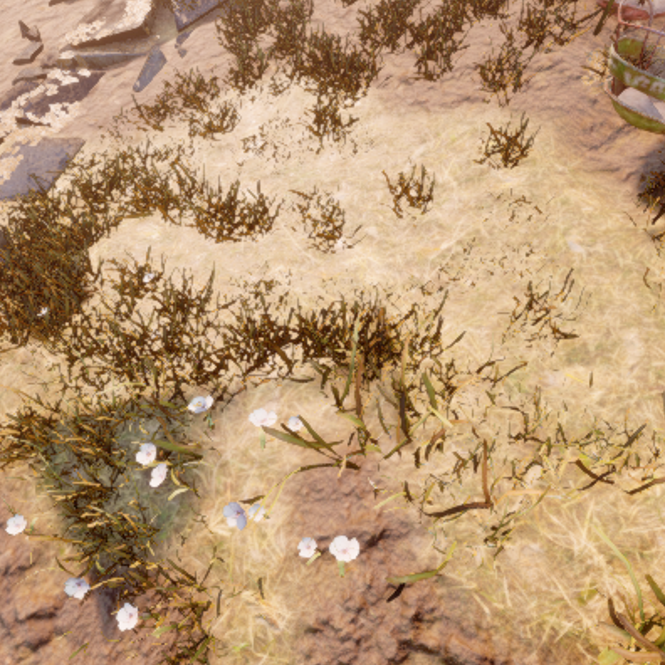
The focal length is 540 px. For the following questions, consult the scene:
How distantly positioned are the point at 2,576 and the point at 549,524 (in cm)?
539

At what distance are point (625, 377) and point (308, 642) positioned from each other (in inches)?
154

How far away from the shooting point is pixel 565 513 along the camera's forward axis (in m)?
4.61

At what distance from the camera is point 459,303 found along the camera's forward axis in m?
6.21

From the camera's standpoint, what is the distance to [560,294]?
5689 mm

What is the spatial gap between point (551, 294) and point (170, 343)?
438cm

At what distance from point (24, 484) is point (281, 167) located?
18.0ft

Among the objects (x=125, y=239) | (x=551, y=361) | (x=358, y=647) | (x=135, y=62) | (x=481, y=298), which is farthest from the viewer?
(x=135, y=62)

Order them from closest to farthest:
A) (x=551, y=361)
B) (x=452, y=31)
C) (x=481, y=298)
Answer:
(x=551, y=361), (x=481, y=298), (x=452, y=31)

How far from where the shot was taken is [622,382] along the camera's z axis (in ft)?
17.1

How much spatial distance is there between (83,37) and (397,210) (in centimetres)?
852

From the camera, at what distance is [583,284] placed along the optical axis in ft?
19.5

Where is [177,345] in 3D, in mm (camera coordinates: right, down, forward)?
(-1774, 181, 6308)

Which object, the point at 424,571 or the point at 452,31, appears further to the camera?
the point at 452,31

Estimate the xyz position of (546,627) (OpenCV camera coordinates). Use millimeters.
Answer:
(1721, 2371, 4013)

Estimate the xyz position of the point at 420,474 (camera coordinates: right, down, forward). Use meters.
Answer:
(0.81, 1.30, 4.73)

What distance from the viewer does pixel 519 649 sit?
3933 mm

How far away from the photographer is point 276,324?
629cm

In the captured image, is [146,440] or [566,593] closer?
[566,593]

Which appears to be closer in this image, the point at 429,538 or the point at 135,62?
the point at 429,538

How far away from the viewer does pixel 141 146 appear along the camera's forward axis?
31.3 ft

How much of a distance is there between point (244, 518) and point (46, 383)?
315cm

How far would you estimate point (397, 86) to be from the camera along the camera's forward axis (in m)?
8.84
